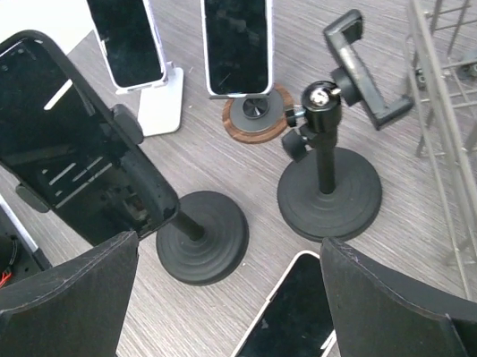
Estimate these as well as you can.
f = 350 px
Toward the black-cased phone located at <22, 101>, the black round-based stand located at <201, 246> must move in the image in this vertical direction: up.
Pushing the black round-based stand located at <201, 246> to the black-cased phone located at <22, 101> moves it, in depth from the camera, closer
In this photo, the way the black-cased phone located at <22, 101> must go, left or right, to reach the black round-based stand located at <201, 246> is right.
